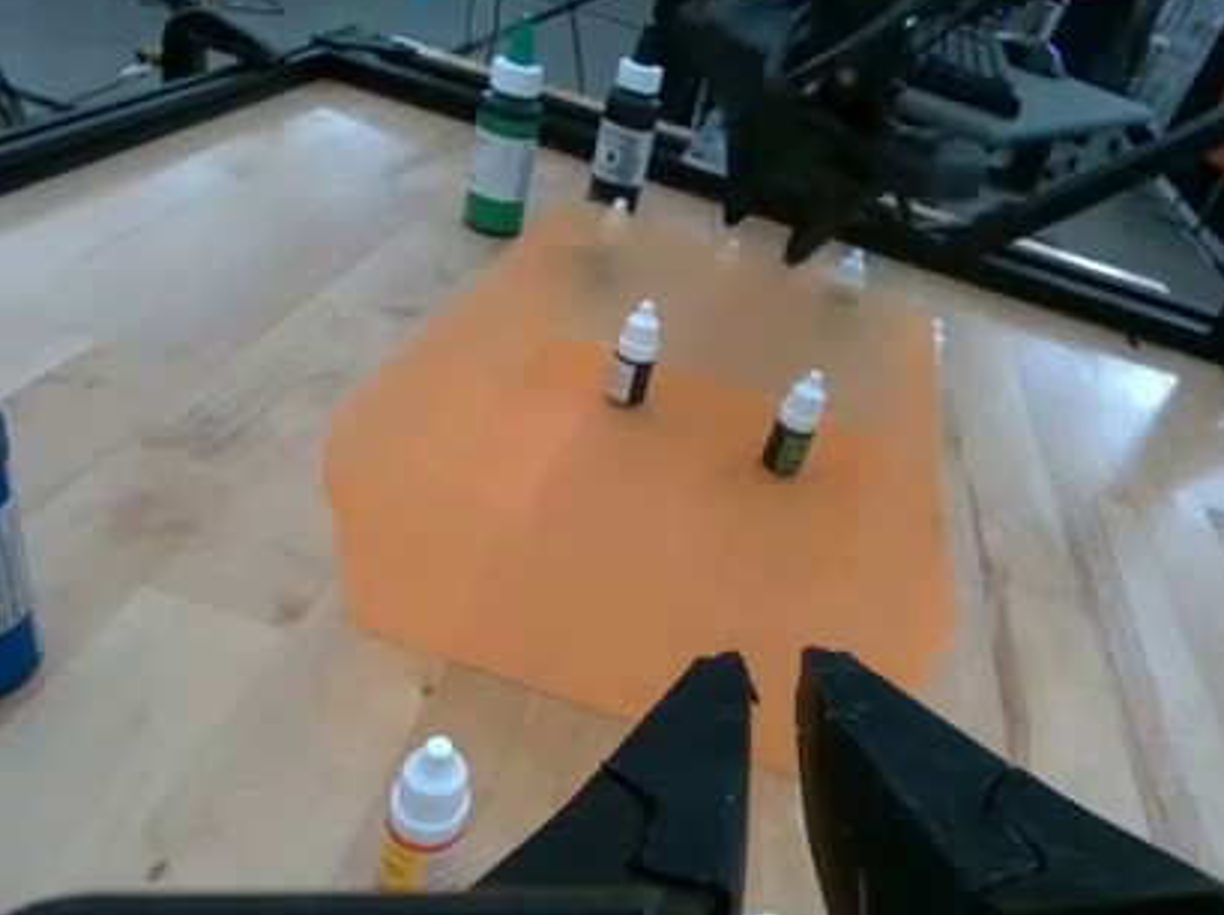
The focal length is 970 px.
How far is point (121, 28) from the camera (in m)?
3.294
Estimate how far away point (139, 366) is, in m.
0.382
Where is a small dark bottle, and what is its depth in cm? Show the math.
Position in the image: (623, 148)
Endpoints: (610, 202), (643, 68)
Span in pixels = sqrt((643 - 610)**2 + (202 - 68)**2) = 138 px
Actual span ~ 8.6 cm
Depth = focal length * actual span / span in pixels = 970 * 8.6 / 138 = 60.4 cm
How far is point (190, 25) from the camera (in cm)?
66.1
